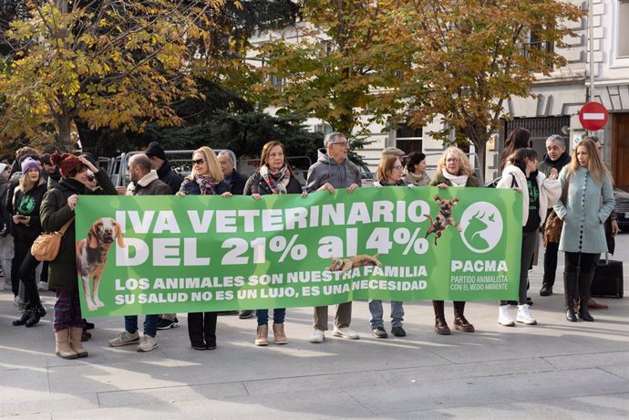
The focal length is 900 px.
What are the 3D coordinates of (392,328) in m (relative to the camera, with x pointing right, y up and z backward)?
(0.77, -1.17, -8.97)

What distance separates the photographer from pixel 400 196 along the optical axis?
865 cm

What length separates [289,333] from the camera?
29.9 ft

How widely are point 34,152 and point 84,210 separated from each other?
3.28 meters

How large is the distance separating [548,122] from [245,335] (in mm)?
24899

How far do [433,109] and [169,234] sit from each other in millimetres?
15106

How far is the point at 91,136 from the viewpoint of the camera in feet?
76.7

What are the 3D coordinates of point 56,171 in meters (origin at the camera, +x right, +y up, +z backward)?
(-2.62, 0.39, -9.19)

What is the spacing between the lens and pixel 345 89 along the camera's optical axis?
71.6ft

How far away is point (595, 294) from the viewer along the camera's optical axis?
11.0 metres

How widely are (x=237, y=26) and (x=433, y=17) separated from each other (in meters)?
5.36

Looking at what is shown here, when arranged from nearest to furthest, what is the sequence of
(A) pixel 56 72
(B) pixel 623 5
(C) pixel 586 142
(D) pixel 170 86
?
(C) pixel 586 142 < (A) pixel 56 72 < (D) pixel 170 86 < (B) pixel 623 5

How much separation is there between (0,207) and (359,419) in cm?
628

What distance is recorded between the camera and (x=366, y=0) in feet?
74.8

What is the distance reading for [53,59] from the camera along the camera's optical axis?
49.0 feet

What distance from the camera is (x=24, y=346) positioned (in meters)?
8.62

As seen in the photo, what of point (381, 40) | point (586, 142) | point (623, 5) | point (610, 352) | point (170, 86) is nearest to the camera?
point (610, 352)

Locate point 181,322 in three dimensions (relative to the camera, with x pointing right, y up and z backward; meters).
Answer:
(-1.43, -1.21, -9.76)

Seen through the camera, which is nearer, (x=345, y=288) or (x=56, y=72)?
(x=345, y=288)

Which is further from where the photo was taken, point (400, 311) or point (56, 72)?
point (56, 72)

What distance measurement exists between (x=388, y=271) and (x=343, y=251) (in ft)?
1.61

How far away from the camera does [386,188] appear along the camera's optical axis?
28.2ft

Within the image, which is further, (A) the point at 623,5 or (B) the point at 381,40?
(A) the point at 623,5
